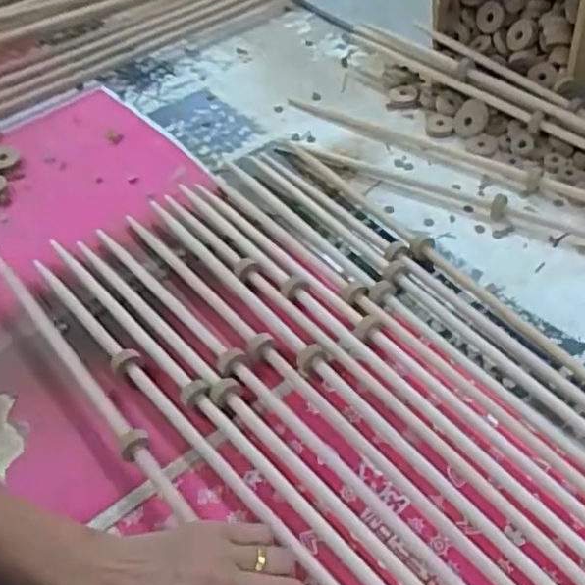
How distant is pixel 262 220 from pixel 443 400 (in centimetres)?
28.4

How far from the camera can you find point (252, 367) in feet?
1.82

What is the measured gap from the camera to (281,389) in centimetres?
55.2

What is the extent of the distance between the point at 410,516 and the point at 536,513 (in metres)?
0.09

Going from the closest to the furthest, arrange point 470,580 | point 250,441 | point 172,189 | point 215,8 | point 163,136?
point 470,580
point 250,441
point 172,189
point 163,136
point 215,8

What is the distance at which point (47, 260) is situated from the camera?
0.70m

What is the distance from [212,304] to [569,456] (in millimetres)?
344

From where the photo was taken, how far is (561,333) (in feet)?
1.75

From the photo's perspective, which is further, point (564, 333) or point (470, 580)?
point (564, 333)

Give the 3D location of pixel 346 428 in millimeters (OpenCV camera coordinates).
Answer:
(45, 111, 508)

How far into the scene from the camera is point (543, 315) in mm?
554

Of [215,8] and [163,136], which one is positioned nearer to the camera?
[163,136]

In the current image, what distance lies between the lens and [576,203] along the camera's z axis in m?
0.64

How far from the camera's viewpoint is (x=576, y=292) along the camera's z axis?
563 millimetres

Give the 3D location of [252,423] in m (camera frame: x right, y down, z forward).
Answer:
(-0.029, 0.108, 0.523)

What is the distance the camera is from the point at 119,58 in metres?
0.97

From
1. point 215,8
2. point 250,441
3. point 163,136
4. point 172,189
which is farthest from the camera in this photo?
point 215,8

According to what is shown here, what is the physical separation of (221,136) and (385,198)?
224 millimetres

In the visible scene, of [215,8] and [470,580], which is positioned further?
[215,8]

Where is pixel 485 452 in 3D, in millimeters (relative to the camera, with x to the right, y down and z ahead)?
(149, 125, 469)

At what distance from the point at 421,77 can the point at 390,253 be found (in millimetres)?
298

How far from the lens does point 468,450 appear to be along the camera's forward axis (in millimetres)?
473

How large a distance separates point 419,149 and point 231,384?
36.4cm
